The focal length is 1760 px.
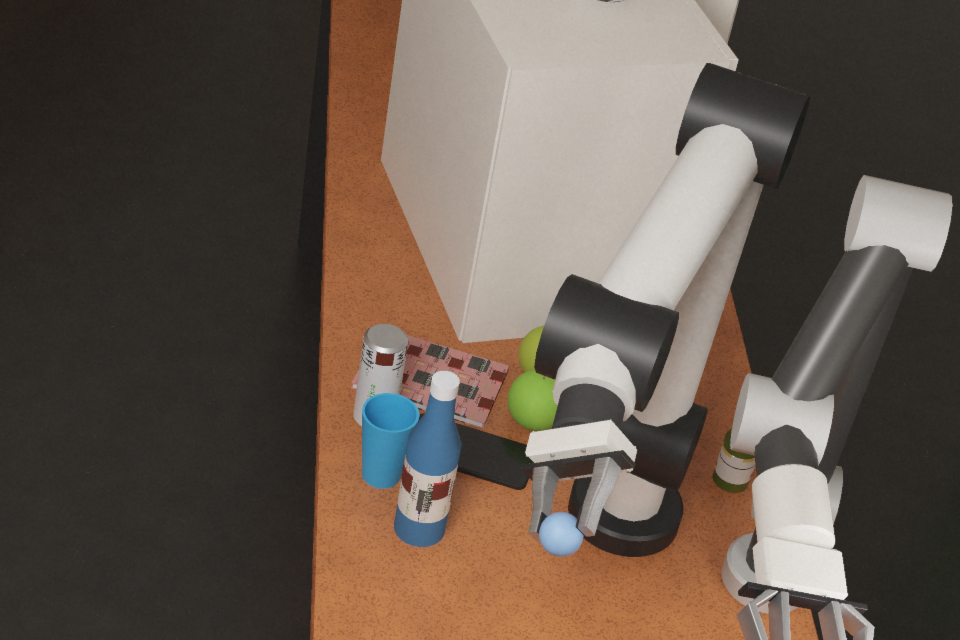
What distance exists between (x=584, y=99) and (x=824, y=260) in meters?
1.731

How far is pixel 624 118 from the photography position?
2141 millimetres

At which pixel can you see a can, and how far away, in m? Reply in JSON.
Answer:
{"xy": [380, 364], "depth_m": 2.082}

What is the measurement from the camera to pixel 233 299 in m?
3.341

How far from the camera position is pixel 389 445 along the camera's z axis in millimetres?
2027

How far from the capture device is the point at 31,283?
329.2cm

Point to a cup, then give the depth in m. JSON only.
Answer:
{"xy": [386, 437], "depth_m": 2.017}

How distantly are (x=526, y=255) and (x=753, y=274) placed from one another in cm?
149.3

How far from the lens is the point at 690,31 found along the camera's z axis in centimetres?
217.7

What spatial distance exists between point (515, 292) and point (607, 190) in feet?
0.602

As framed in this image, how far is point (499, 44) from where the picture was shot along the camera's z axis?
208.6cm

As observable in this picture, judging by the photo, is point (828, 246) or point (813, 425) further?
point (828, 246)

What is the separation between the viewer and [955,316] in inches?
143.11

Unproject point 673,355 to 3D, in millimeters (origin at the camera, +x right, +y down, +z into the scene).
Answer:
(211, 39, 1923)

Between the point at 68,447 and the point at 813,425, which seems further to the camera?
the point at 68,447

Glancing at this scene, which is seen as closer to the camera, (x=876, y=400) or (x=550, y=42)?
(x=550, y=42)

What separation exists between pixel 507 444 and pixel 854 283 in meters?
0.601

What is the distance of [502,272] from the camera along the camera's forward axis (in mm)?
2247

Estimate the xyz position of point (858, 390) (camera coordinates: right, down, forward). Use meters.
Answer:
(0.392, 0.073, 1.823)
